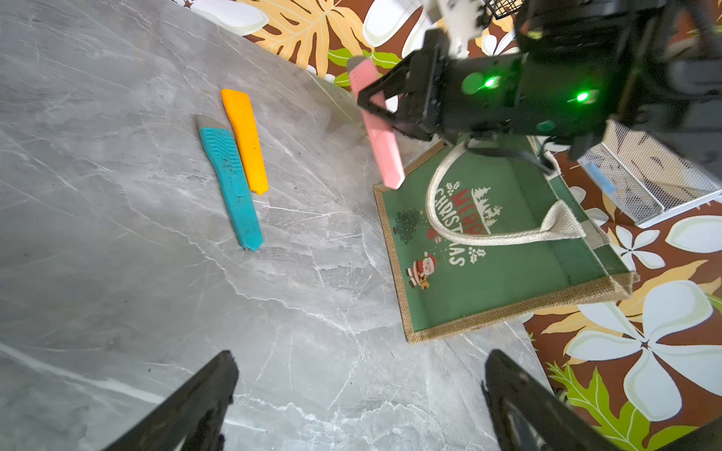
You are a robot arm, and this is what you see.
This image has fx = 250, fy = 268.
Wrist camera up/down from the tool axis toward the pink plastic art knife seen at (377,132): Up.
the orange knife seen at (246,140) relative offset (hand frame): Left by 0.14 m; up by 0.03 m; forward by 0.26 m.
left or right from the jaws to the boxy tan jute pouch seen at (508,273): Right.
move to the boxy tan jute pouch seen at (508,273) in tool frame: Right by 0.17 m; down by 0.09 m; forward by 0.17 m.
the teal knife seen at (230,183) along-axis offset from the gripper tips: 0.20 m.
